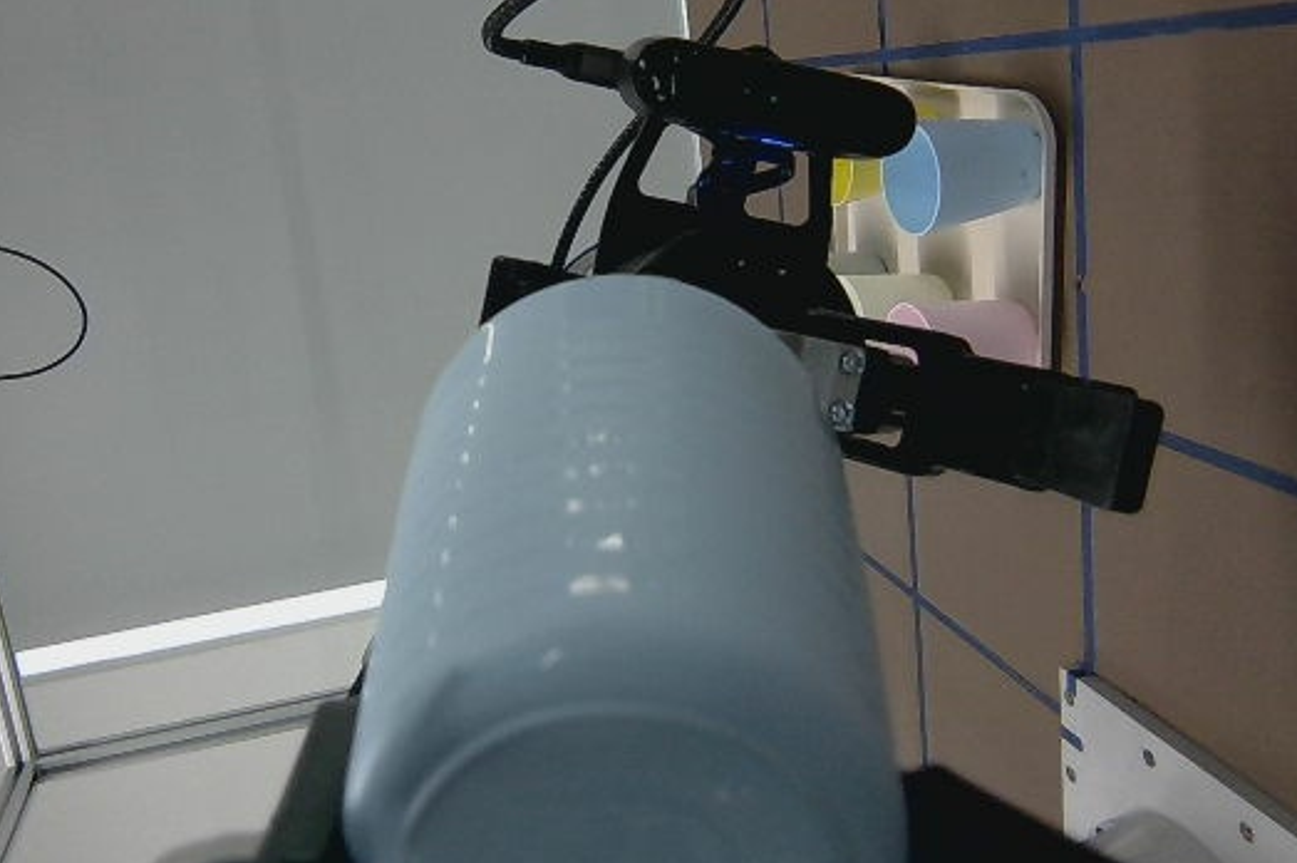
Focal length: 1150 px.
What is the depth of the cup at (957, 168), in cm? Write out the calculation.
Actual size ≈ 10.3 cm
Endpoints: (886, 189), (1043, 144)
Size in the image = √((1043 - 886)² + (189 - 144)²) = 163 px
Depth = focal length · actual size / size in the image = 1150 · 10.3 / 163 = 72.7 cm
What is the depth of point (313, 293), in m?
2.31
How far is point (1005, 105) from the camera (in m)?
0.78
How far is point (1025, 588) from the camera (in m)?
0.86
